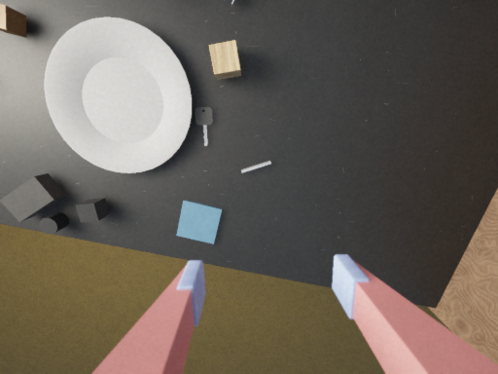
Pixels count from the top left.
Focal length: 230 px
Is the fingertip distance to the driver bit at x=256, y=167 shorter than 530 millimetres? Yes or no?
Yes.

Is the fingertip distance to the plate at x=118, y=94 shorter than 200 millimetres? Yes or no?
No.

Is the fingertip distance to the cap at x=53, y=223 shorter than 170 millimetres? Yes or no?
No.

Is the fingertip distance to the key at x=204, y=120 shorter than 600 millimetres? Yes or no?
Yes.

Is the fingertip distance to the tile at x=198, y=221 shorter than 600 millimetres? Yes or no?
Yes.

